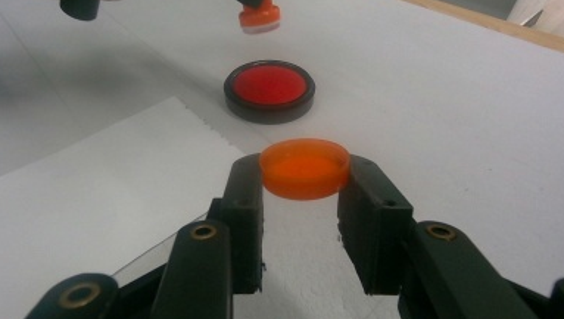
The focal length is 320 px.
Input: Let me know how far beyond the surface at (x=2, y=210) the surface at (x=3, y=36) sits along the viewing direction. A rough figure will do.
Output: 14 cm
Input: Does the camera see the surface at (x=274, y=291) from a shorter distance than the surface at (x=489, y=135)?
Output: yes
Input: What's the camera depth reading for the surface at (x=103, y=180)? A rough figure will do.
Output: 19 cm
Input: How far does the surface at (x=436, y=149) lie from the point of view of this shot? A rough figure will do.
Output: 22 cm
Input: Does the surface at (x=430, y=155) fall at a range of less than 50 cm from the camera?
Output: yes
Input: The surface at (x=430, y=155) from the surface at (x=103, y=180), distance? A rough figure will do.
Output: 21 cm
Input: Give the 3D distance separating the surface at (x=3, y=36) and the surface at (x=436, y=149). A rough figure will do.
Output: 41 cm
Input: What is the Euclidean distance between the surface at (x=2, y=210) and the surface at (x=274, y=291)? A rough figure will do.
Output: 16 cm
